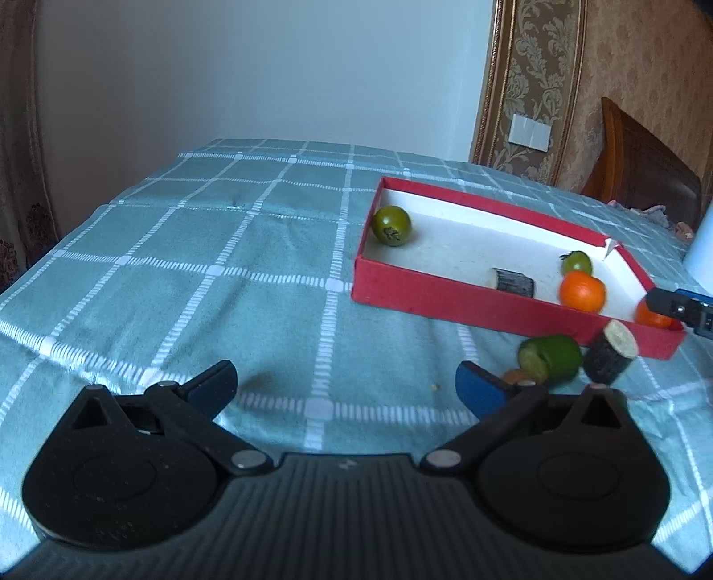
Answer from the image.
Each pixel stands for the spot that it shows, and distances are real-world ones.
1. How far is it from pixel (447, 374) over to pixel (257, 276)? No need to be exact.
15 centimeters
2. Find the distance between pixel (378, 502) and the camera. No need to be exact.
5 centimeters
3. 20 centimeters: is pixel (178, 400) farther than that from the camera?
no
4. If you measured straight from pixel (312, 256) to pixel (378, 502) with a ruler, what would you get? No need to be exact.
23 centimeters
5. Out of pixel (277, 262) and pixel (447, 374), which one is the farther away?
pixel (277, 262)
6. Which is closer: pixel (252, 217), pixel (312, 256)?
pixel (312, 256)
